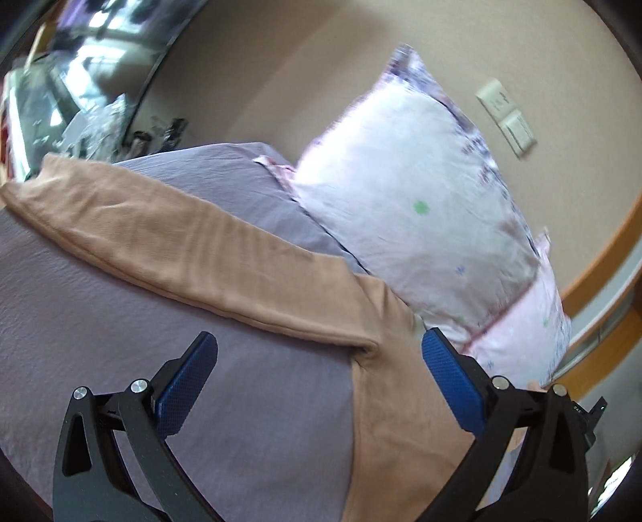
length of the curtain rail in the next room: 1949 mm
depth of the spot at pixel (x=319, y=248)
331 mm
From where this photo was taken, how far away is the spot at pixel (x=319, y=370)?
204 mm
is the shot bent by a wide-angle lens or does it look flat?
bent, like a fisheye view
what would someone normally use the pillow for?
resting their head on
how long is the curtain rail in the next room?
the curtain rail in the next room is 1949 mm long.
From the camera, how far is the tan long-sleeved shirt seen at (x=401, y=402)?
246 mm
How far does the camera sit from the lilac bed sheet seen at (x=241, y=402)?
139 mm
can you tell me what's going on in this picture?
a gripper with two blue-padded fingers is over a bed where a tan long-sleeved garment is lying on a greyish purple sheet next to some pillows.
